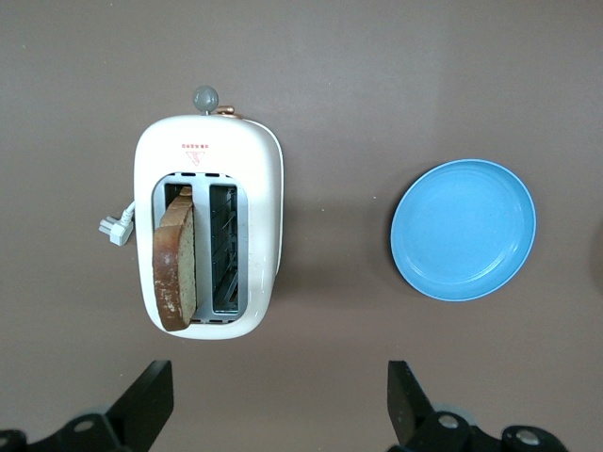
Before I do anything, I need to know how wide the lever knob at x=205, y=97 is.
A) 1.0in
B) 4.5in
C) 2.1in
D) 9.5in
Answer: A
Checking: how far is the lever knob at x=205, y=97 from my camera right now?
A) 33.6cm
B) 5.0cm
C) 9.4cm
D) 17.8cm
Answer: A
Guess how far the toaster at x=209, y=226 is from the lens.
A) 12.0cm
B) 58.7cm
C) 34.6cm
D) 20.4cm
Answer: C
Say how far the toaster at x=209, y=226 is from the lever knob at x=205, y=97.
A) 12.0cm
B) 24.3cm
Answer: A
